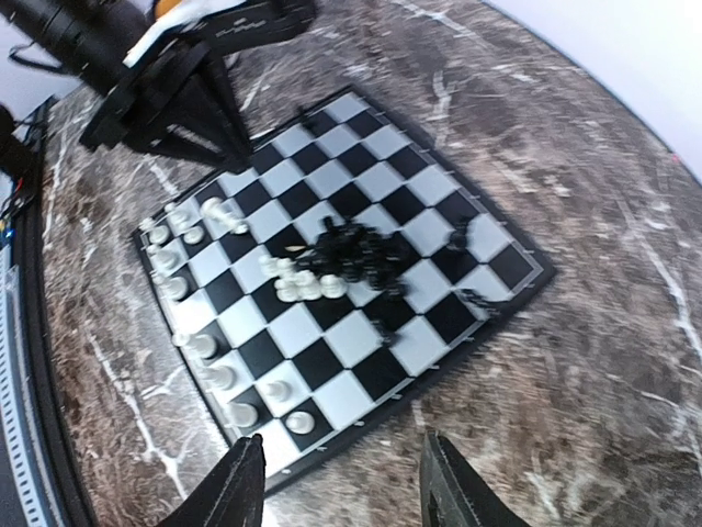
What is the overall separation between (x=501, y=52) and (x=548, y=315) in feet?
1.071

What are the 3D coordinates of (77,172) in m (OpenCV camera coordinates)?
(-0.372, -0.129, 0.432)

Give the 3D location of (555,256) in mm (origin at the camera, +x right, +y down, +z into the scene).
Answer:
(180, -7, 281)

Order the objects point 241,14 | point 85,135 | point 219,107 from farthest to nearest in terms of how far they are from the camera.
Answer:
point 219,107
point 85,135
point 241,14

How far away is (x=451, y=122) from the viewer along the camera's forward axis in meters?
0.351

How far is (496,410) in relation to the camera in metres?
0.245

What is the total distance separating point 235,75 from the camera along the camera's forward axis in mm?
441

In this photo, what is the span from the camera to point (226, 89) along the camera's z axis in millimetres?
210

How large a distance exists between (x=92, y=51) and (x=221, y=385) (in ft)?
0.777

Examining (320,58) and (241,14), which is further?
(320,58)

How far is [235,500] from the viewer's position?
0.229 feet

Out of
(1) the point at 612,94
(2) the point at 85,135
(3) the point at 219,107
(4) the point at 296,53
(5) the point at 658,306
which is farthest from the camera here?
(4) the point at 296,53

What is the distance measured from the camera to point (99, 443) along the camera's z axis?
0.280 m

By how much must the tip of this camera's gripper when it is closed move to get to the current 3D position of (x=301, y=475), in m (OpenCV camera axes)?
(-0.028, 0.097, 0.142)

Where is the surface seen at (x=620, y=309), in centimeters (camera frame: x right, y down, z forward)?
(23.3, 3.7, 25.3)

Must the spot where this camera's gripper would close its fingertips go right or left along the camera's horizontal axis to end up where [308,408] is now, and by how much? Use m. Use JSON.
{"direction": "left", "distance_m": 0.023}

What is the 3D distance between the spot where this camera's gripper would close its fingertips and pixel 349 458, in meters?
0.180

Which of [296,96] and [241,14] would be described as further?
[296,96]

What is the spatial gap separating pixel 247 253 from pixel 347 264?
90 mm

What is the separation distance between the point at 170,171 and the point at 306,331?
0.836ft

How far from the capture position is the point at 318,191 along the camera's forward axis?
32.1 cm

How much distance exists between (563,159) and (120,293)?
0.462m

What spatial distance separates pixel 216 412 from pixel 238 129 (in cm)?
20.5

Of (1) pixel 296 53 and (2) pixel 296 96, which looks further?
(1) pixel 296 53

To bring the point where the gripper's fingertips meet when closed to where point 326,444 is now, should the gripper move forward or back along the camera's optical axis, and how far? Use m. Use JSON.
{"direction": "forward", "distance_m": 0.148}

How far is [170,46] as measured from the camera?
0.539 feet

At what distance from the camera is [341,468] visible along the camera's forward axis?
247mm
